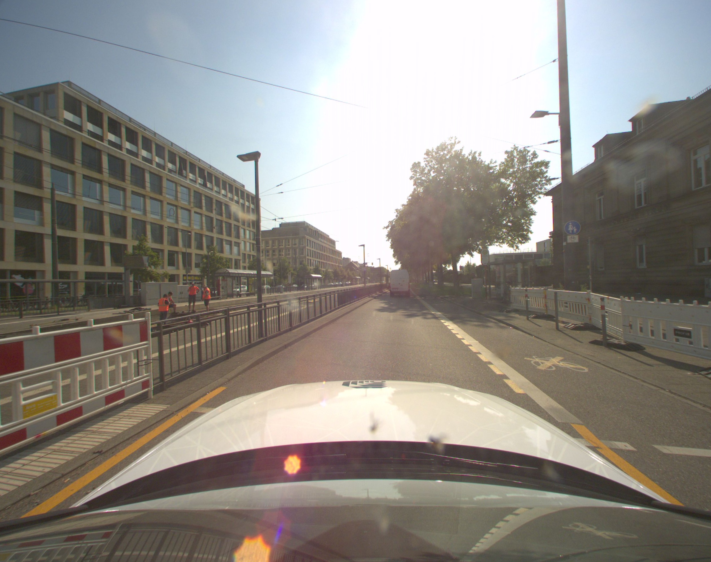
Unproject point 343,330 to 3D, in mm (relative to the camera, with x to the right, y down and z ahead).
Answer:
(-521, 1559, 8200)

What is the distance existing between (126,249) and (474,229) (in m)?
45.5

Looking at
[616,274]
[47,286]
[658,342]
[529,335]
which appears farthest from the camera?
[47,286]

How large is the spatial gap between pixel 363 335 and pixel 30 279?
37.8 meters

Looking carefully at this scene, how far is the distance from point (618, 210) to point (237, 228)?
202 feet

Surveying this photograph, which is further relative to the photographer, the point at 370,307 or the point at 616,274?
the point at 616,274

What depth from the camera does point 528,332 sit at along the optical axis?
7.76 meters

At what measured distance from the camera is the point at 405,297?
81.8 ft

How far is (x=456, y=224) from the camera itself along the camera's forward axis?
954 inches

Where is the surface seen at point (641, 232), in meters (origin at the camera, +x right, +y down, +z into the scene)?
(17.73, -2.91, 16.80)

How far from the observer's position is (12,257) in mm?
25040

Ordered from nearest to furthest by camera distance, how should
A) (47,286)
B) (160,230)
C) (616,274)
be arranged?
(616,274)
(47,286)
(160,230)

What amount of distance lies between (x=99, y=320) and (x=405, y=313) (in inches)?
566

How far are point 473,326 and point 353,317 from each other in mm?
4741

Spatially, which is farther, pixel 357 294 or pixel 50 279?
pixel 50 279

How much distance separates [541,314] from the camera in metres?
9.82

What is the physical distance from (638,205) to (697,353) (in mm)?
18931

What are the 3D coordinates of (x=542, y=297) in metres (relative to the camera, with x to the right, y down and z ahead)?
(7.01, 0.68, 10.23)

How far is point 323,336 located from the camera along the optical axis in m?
7.32

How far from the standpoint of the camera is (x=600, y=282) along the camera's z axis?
2038 centimetres

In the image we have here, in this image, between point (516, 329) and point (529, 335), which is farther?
point (516, 329)

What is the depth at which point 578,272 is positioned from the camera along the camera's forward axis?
23.0 metres

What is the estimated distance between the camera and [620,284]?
18.5 metres
